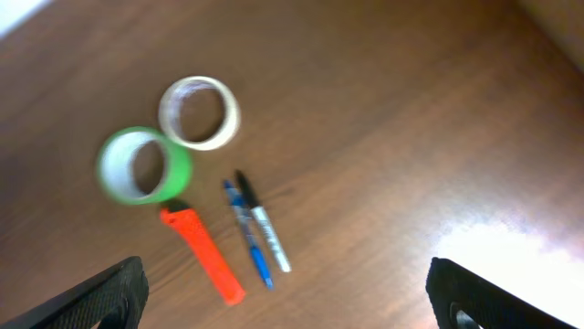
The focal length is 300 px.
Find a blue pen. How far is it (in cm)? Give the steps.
Pixel: (235, 200)
Edge pixels: (227, 180), (271, 288)
Size in pixels = sqrt((271 - 227)**2 + (288 - 180)**2) = 117 px
Actual size ~ 14.5 cm
Depth = focal length * actual size / size in pixels = 300 * 14.5 / 117 = 37.2 cm
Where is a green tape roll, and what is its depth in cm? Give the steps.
Pixel: (122, 145)
Edge pixels: (144, 127), (144, 203)
Size in pixels = 203 - 127 = 76 px
Actual size ~ 8.6 cm
Depth = focal length * actual size / size in pixels = 300 * 8.6 / 76 = 33.9 cm
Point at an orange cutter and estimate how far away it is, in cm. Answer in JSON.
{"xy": [179, 216], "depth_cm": 36.6}
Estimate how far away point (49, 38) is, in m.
0.413
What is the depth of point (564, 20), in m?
0.353
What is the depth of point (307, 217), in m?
0.371
